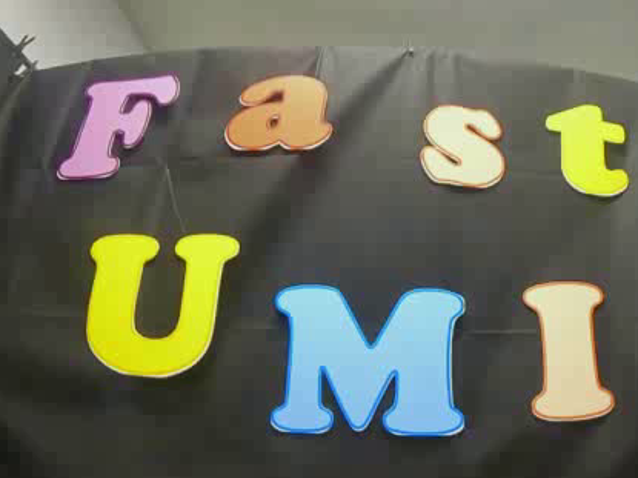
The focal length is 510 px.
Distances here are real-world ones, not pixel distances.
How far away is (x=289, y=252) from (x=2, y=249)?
2.250ft

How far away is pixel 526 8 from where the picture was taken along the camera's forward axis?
180.9cm

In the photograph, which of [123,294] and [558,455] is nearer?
[558,455]

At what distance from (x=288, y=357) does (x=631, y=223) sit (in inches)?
28.82

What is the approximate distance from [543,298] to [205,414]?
0.65m

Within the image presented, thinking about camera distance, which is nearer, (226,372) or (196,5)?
(226,372)

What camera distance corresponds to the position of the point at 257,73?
1097mm

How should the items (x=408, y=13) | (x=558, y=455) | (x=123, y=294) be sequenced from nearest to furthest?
(x=558, y=455) → (x=123, y=294) → (x=408, y=13)

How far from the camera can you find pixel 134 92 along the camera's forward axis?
3.603 feet

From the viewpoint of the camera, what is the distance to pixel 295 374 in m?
0.81

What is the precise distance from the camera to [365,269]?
2.858 ft

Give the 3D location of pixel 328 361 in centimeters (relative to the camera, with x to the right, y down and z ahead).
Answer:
(1.2, 23.4, 81.1)

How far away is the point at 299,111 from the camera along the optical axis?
1.02m

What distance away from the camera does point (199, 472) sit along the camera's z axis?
29.83 inches

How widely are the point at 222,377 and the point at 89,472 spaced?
359 mm

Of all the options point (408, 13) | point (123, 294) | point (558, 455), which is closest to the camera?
point (558, 455)

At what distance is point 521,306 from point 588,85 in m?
0.68

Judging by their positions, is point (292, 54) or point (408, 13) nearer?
point (292, 54)

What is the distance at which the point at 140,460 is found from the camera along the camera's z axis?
778mm

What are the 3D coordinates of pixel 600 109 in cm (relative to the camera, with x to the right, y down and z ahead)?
(62.9, -37.1, 98.6)

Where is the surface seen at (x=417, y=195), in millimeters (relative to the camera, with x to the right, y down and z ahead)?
(183, -95, 921)

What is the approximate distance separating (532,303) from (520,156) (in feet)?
1.17

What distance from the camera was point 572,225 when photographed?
34.05 inches
